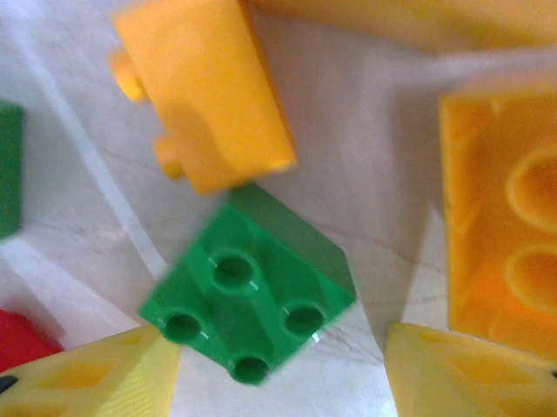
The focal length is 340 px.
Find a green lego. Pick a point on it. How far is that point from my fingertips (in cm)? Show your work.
Where the fingertips would meet: pixel (279, 338), depth ≈ 9.3 cm
Green lego: pixel (249, 311), depth ≈ 6.6 cm
Forward = object depth − fingertip depth = 6.6 − 9.3 = -2.7 cm
Right of the fingertips ≈ -0.6 cm
Down from the fingertips ≈ -1.5 cm
Total distance = √(forward² + right² + down²) = √((-2.7)² + (-0.6)² + (-1.5)²) = 3.1 cm
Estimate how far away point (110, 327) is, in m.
0.093
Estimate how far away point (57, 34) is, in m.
0.065
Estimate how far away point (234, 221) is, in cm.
6.1
